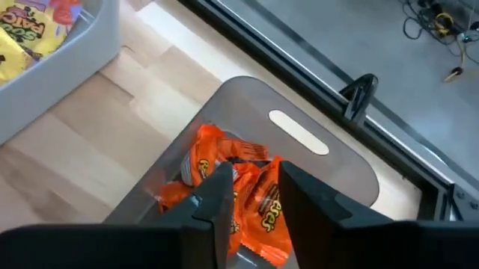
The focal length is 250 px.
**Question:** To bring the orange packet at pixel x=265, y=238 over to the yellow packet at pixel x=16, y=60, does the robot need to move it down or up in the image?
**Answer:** up

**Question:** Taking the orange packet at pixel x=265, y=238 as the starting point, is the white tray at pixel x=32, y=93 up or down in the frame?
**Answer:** up

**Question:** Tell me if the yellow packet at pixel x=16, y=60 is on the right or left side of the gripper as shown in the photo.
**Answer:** left

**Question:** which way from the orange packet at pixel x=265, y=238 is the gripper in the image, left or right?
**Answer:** left

